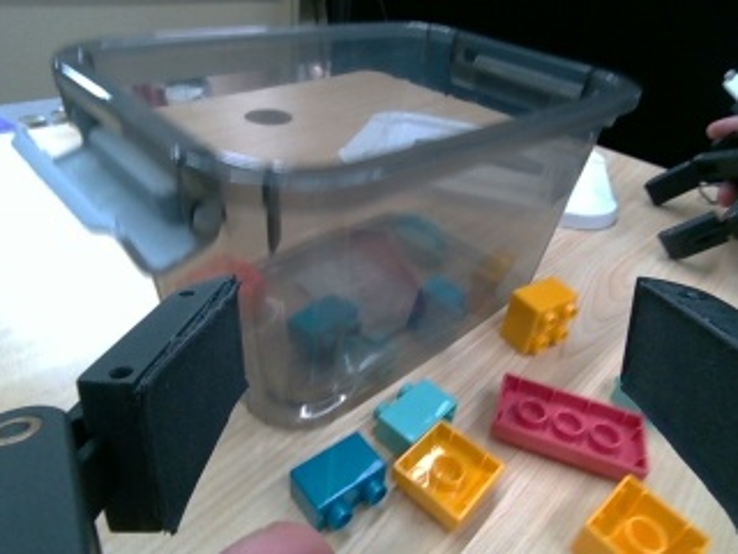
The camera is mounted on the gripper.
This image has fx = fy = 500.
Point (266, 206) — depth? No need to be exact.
12 cm
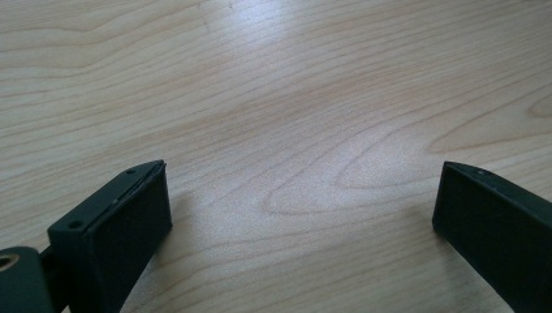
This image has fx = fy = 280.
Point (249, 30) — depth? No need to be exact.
14 cm
